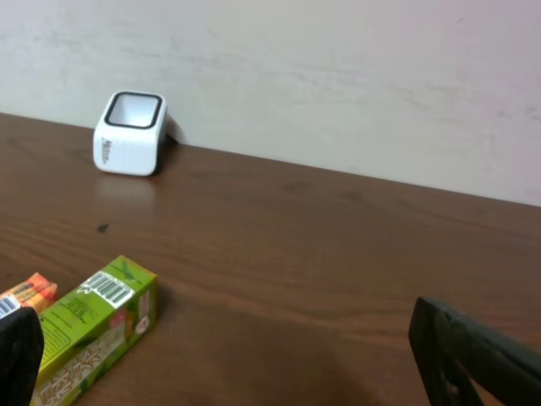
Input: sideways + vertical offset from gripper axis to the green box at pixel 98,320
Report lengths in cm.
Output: The sideways and vertical offset from the gripper's axis to the green box at pixel 98,320 is 7.5 cm to the left and 9.0 cm down.
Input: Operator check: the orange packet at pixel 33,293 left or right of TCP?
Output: Pretty sure it's left.
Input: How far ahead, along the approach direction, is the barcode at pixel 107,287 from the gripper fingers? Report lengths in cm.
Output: Looks like 13.1 cm.
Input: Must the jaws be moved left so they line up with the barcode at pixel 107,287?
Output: yes
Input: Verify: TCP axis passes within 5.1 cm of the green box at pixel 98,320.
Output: no
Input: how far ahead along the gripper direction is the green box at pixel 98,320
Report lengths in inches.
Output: 4.1 in along the approach axis.
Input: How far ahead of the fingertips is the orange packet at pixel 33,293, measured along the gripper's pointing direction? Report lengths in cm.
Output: Approx. 12.2 cm.
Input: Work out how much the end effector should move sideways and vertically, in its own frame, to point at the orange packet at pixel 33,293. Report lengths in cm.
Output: You'd move 12.4 cm to the left and 8.5 cm down.
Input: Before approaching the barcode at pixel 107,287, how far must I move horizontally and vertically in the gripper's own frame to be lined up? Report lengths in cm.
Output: To center the barcode at pixel 107,287 on the tool axis, the gripper moves 7.7 cm to the left and 8.6 cm down.
